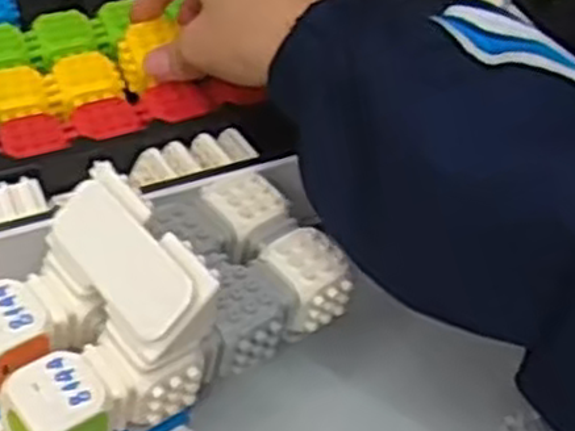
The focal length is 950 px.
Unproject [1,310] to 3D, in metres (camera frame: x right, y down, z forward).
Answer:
(-0.106, 0.035, 0.346)

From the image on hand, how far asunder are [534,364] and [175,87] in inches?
9.12

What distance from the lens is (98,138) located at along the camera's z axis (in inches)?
17.91

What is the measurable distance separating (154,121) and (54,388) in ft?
0.562

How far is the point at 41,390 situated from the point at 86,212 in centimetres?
6.6

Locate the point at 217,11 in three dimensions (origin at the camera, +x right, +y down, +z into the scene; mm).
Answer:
(-31, -90, 418)

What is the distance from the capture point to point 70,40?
51.0 centimetres

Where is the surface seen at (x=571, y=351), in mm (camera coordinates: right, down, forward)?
(98, 47, 341)

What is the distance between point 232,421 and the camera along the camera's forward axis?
16.17 inches

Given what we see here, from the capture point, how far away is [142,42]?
0.487m

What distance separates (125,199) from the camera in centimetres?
34.5

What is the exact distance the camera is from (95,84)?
48.4cm

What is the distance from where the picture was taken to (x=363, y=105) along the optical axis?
0.360m

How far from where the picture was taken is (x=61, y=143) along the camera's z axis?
452 millimetres

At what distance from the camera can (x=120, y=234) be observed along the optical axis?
1.110 feet

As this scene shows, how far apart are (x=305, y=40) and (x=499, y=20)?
0.255 feet
